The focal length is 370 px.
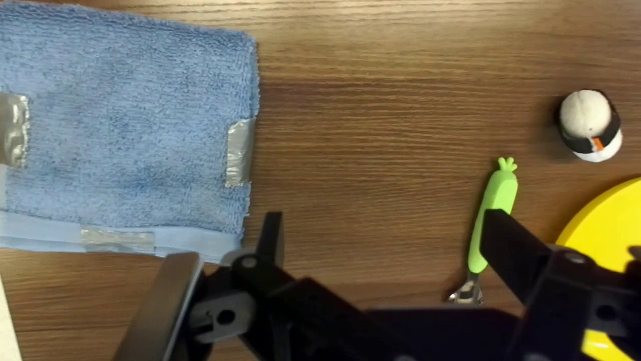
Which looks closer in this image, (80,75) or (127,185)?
(80,75)

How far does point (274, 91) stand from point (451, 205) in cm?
16.9

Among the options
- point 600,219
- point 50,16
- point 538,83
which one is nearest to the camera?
point 50,16

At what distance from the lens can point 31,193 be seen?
265 millimetres

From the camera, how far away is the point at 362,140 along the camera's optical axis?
0.929 ft

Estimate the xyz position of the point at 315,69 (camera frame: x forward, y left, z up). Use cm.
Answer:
(26.6, 0.5, 8.1)

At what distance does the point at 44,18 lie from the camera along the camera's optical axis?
234 millimetres

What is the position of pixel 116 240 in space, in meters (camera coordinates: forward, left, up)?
(0.282, 0.157, -0.045)

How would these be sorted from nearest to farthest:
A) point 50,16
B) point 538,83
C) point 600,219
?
point 50,16 < point 538,83 < point 600,219

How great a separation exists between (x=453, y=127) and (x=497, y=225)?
0.15 m

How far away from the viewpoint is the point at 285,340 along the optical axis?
0.09 metres

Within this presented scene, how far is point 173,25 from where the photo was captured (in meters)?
0.24

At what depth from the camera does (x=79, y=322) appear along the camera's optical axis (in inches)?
12.11

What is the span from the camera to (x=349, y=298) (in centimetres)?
32.0

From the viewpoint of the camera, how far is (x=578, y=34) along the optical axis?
27.3 cm

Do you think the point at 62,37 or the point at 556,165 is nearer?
the point at 62,37

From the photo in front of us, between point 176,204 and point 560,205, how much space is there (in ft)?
1.03

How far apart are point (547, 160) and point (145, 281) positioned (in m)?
0.34

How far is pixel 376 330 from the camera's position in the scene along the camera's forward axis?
79 millimetres

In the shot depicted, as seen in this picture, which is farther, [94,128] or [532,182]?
[532,182]

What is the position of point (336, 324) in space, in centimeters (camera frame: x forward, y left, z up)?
(8.2, -0.3, -3.2)

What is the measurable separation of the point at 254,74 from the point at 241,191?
0.09m
